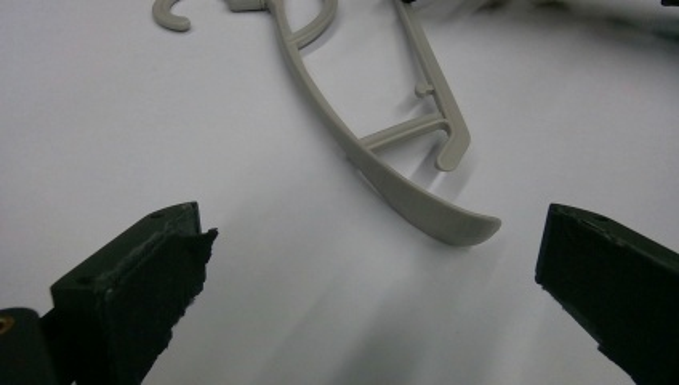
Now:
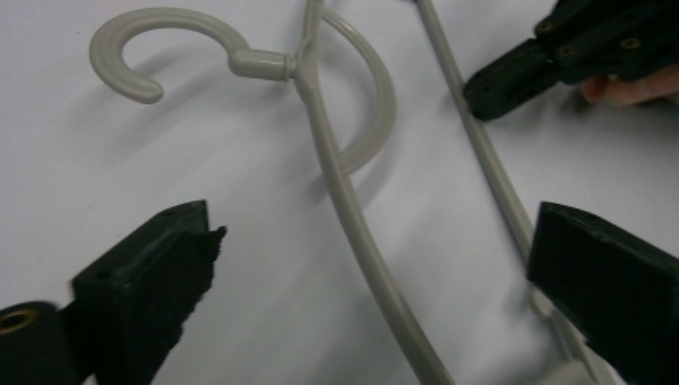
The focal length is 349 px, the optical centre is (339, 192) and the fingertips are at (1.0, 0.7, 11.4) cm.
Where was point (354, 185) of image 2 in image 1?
[308, 63]
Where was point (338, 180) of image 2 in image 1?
[295, 57]
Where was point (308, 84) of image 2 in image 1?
[273, 2]
